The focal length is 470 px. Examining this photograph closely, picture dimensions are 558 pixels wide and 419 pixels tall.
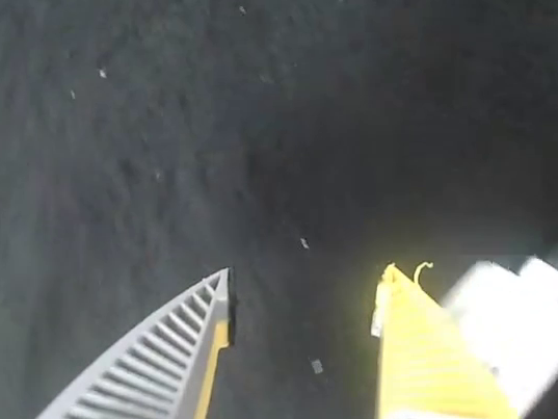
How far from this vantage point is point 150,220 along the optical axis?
0.478ft

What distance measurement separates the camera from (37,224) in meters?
0.15

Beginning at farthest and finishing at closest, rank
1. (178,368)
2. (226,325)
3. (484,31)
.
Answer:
(484,31) → (226,325) → (178,368)

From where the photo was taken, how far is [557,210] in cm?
13.9

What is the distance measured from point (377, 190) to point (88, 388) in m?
0.09

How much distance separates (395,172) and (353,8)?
48 mm

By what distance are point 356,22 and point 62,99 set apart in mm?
89

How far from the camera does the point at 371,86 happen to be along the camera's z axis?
138 mm

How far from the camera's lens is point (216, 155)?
0.467ft

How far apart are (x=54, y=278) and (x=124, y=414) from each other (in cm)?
8.4

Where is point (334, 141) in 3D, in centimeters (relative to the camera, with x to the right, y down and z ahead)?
(1.6, -2.0, 14.1)

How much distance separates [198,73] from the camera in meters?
0.14

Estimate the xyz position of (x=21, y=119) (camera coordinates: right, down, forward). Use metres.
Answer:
(-0.077, -0.027, 0.142)

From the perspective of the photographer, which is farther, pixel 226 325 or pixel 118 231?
pixel 118 231

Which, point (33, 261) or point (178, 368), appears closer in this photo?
point (178, 368)

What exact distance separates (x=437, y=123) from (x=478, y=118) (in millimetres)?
11

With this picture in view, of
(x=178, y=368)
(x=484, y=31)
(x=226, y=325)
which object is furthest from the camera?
(x=484, y=31)

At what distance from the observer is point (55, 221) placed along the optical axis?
146 mm

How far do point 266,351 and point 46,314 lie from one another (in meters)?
0.07

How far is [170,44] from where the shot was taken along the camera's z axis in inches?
5.46

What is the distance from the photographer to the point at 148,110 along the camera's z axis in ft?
0.46

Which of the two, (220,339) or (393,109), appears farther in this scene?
(393,109)

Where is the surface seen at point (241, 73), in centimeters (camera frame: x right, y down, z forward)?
(-1.1, -4.0, 13.9)
